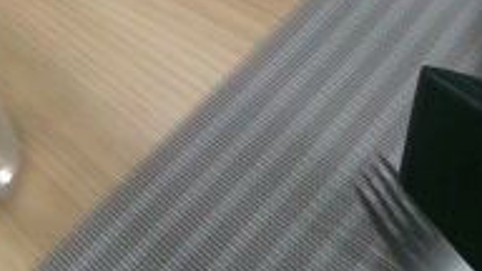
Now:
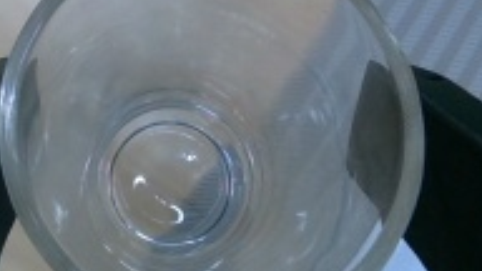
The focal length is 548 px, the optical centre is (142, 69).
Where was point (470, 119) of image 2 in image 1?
on the gripper
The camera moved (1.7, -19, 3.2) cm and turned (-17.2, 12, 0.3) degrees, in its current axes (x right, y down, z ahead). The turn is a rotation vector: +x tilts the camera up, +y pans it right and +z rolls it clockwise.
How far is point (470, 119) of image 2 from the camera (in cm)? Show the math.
In image 1: it moves with the camera, so can't triangulate
Depth by eye: about 7.7 cm
